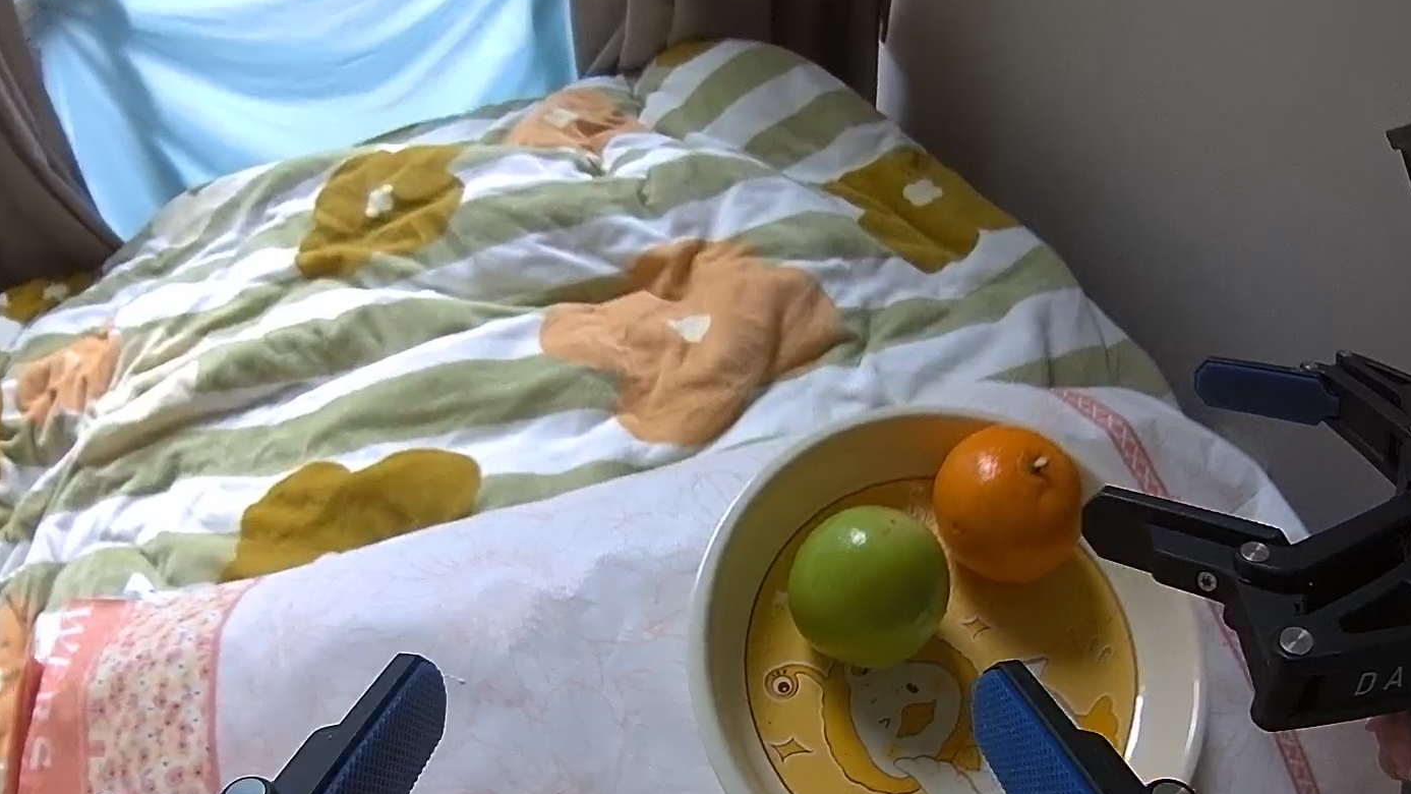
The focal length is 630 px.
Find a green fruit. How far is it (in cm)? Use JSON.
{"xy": [869, 583], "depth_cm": 18.2}
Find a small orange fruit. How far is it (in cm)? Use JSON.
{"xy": [1005, 492], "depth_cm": 19.9}
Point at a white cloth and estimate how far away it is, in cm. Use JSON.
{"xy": [570, 762], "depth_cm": 19.6}
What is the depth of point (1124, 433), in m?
0.272
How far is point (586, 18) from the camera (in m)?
0.865
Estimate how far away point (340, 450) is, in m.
0.497
